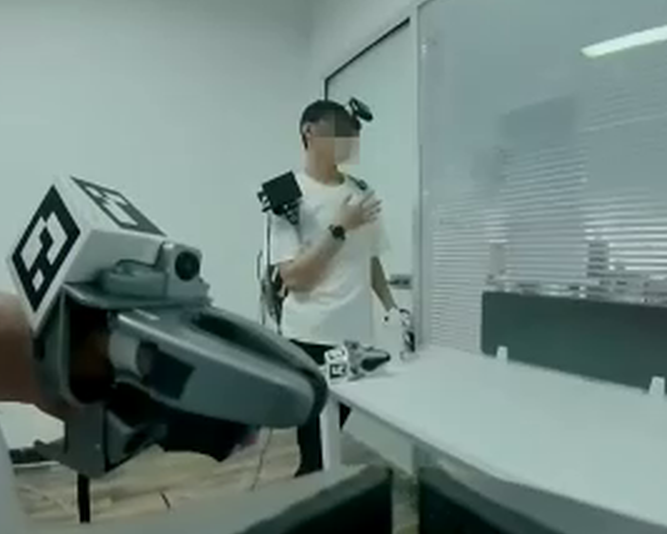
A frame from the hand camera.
Prompt: Please tell me whether pixel (663, 310) or pixel (281, 93) is farther from the camera.
Response: Pixel (281, 93)

Prompt: From where the camera sits, does pixel (68, 116) lie nearer than pixel (318, 91)?
Response: Yes

Prompt: I'm wondering how far pixel (281, 93) is from pixel (68, 116).
Response: About 1.32 metres

